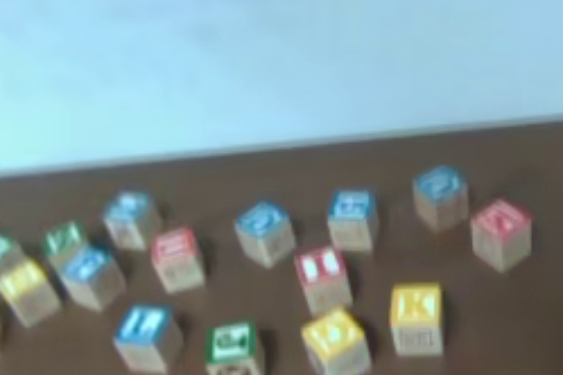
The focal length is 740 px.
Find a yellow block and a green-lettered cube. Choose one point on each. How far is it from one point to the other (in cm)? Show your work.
Yellow block: pixel (331, 333), depth ≈ 44.6 cm
Green-lettered cube: pixel (231, 344), depth ≈ 45.2 cm
Offset in the image plane ≈ 6.2 cm
Depth offset = 45.2 − 44.6 = 0.6 cm
Straight-line distance = √(offset in the image plane² + depth offset²) = √(6.2² + 0.6²) = 6.2 cm
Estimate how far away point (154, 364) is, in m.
0.478
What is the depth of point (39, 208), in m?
0.642
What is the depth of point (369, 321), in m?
0.488
